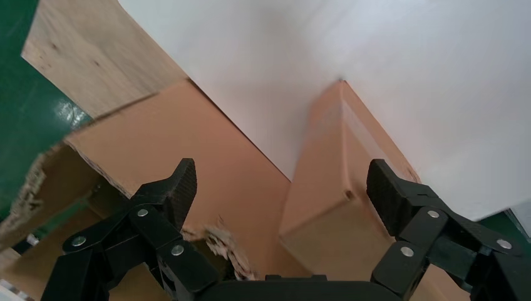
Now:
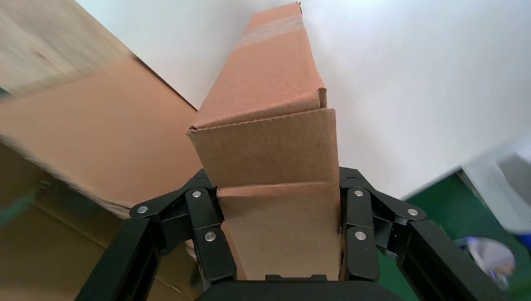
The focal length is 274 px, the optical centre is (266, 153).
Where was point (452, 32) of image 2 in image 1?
[503, 55]
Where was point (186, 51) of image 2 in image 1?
[222, 62]
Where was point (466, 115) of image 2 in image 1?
[511, 141]
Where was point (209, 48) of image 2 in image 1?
[244, 61]
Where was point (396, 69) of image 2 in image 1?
[436, 90]
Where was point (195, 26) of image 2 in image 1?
[232, 39]
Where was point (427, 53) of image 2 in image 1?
[473, 76]
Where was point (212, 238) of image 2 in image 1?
on the gripper
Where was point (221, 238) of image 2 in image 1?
on the gripper
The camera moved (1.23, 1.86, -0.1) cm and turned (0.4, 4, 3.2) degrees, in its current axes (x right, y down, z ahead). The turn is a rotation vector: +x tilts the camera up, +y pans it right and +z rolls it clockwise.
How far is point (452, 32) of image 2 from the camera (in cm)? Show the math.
Match in image 1: (503, 55)
Lens distortion: small
With the camera's turn undone = (503, 55) rotated by (-0.4, -4, -3.2) degrees = (466, 51)
Shift in y = 51 - 32 = 19 px
Pixels from centre = 51 - 153 = -102 px
Depth = (focal length * move down - pixels from centre * move ahead) / shift = (274 * 1.86 - (-102) * (-0.1)) / 19 = (509.64 - 10.2) / 19 = 499.44 / 19 = 26.3 cm
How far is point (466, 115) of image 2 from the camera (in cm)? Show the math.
Match in image 1: (511, 141)
Lens distortion: small
With the camera's turn undone = (511, 141) rotated by (-0.4, -4, -3.2) degrees = (478, 131)
Shift in y = 131 - 115 = 16 px
Pixels from centre = 131 - 153 = -22 px
Depth = (focal length * move down - pixels from centre * move ahead) / shift = (274 * 1.86 - (-22) * (-0.1)) / 16 = (509.64 - 2.2) / 16 = 507.44 / 16 = 31.7 cm
